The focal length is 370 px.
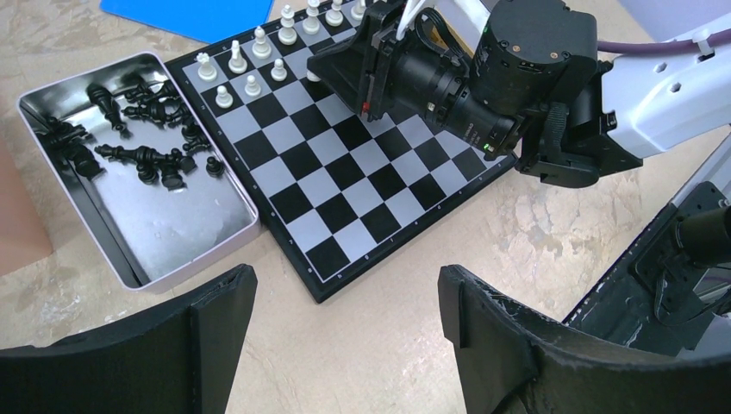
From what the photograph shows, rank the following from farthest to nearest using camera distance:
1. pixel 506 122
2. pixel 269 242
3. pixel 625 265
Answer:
1. pixel 625 265
2. pixel 269 242
3. pixel 506 122

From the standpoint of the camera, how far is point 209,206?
0.35 metres

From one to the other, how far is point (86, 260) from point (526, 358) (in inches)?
14.50

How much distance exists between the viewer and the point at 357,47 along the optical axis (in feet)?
1.00

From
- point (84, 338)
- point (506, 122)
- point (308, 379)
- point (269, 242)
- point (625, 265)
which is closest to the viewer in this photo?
point (84, 338)

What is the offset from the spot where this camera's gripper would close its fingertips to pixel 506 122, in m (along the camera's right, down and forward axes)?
(0.109, -0.091, 0.129)

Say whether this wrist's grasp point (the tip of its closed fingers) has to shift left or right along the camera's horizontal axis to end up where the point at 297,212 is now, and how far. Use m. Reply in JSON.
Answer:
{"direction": "left", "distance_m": 0.062}

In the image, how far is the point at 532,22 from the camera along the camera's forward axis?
0.22 meters

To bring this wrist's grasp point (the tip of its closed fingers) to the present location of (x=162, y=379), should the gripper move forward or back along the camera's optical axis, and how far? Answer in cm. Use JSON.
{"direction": "back", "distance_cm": 6.8}

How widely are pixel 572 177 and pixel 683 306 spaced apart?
0.964 ft

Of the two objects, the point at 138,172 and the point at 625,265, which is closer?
the point at 138,172

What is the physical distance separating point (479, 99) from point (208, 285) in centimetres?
22.4

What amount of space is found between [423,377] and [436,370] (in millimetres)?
15

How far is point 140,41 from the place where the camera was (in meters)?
0.38

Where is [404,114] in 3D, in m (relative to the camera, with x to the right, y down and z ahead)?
(0.037, -0.107, 0.412)

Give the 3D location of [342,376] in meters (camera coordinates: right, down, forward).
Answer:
(-0.026, 0.152, 0.338)

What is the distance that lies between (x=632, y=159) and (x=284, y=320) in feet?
1.03

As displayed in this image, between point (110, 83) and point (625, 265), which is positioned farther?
point (625, 265)

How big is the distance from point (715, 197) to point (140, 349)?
65.9cm

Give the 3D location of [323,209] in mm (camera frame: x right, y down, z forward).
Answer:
(-46, -2, 361)

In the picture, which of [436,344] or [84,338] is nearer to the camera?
[84,338]

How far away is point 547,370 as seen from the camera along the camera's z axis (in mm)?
66

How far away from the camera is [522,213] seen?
43.0 centimetres

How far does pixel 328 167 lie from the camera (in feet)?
1.23

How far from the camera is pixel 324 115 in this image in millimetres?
389

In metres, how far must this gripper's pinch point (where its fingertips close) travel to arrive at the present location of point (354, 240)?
0.21

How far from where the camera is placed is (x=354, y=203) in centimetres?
37.0
